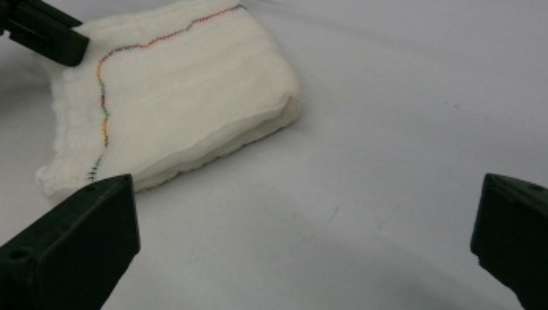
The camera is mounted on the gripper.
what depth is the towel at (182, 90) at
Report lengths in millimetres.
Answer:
187 mm
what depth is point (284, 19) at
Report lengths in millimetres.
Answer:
243 mm
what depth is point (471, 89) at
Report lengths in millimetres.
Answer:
171 mm
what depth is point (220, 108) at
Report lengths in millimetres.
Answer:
172 mm
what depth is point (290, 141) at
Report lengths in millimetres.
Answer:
173 mm
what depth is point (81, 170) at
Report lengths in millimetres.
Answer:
162 mm
